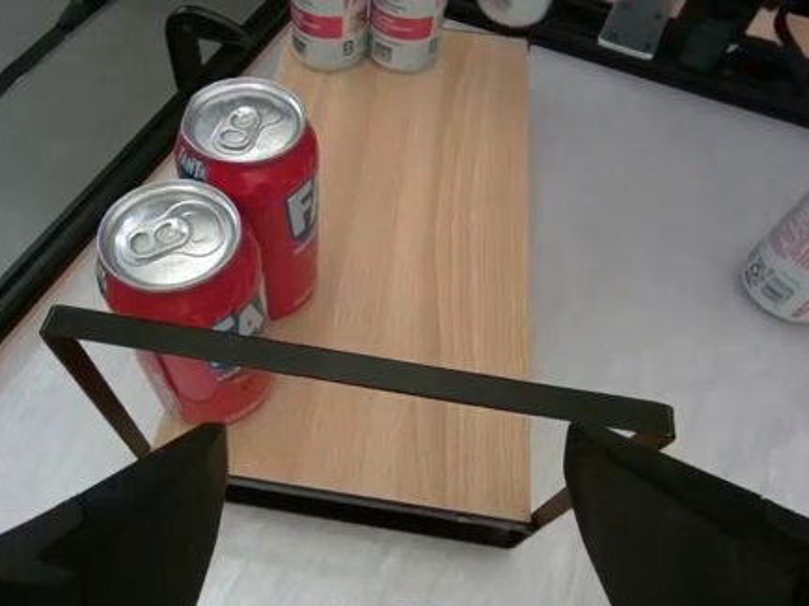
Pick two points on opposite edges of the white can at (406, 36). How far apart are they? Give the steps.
Actual size ≈ 5.0 cm
Edges: (371, 36), (438, 36)
Size in the image = 438 - 371 = 67 px
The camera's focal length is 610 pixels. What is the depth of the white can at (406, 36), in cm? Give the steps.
Depth = focal length * actual size / size in the image = 610 * 5.0 / 67 = 45.5 cm
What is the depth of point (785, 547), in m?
0.06
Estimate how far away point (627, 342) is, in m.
0.41
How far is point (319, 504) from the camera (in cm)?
34.3
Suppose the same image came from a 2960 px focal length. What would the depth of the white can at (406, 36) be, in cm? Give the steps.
Depth = focal length * actual size / size in the image = 2960 * 5.0 / 67 = 220.9 cm
